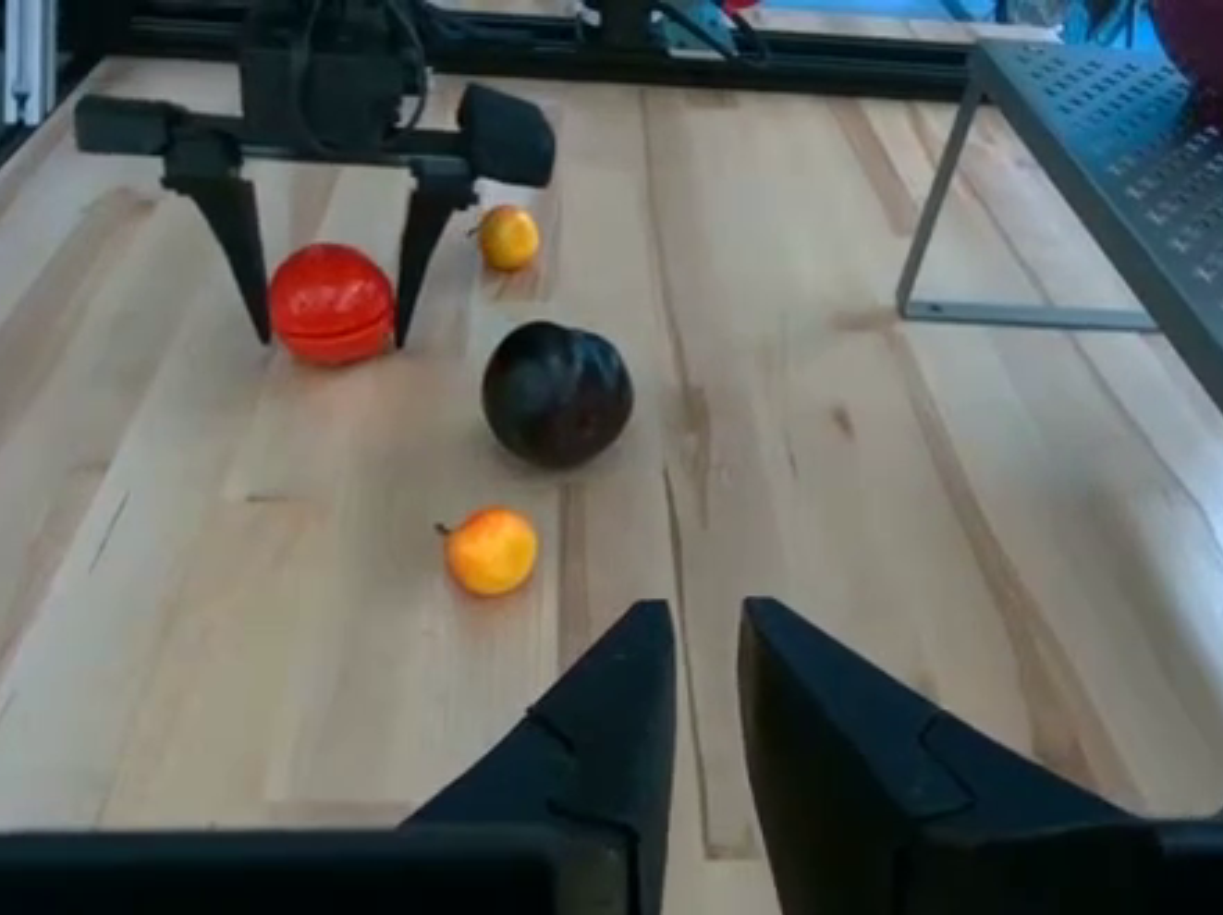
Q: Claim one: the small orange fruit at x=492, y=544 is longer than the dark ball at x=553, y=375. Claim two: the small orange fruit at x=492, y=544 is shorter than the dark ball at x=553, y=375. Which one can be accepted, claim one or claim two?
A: Claim two
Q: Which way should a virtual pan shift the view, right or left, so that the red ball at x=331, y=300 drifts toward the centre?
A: Left
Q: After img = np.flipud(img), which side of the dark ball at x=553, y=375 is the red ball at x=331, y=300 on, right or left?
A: Left
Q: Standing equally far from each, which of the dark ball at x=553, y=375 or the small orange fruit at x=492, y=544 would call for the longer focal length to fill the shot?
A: The small orange fruit
